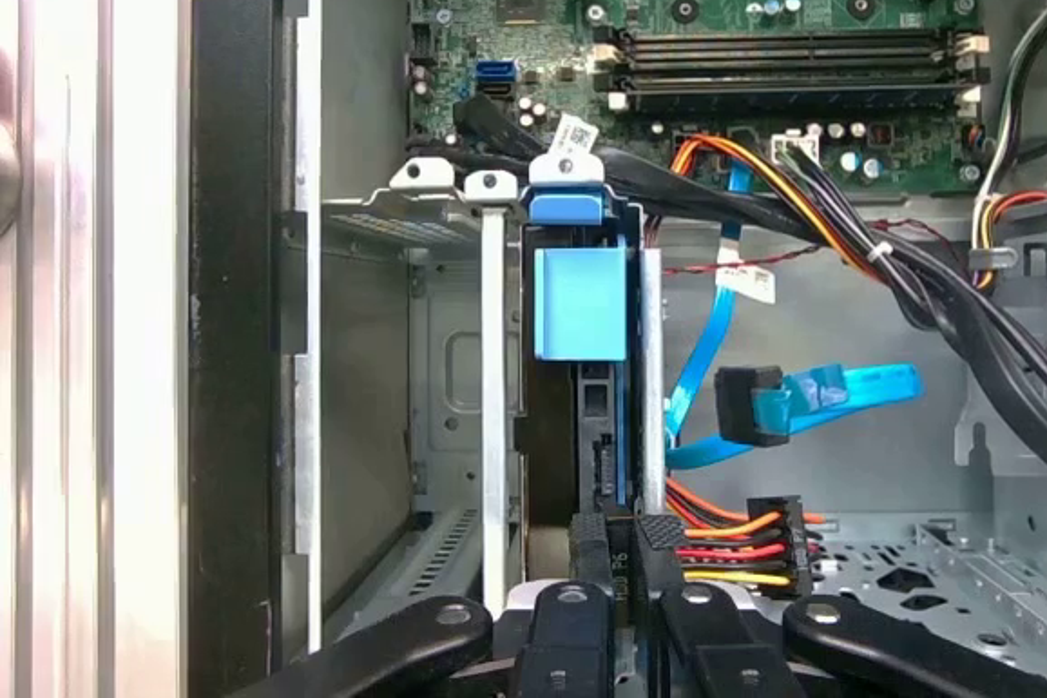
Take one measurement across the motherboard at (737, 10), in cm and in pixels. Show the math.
True size ≈ 24.4 cm
Edge pixels: (412, 10), (979, 10)
Size in the image = 979 − 412 = 567 px
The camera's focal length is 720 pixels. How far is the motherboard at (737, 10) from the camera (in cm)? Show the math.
Depth = focal length × true size ÷ size in the image = 720 × 24.4 ÷ 567 = 31.0 cm
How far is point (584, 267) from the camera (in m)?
0.167
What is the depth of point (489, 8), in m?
0.313
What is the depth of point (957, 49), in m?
0.290
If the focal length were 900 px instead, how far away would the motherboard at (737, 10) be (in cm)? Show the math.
Depth = focal length × true size ÷ size in the image = 900 × 24.4 ÷ 567 = 38.7 cm
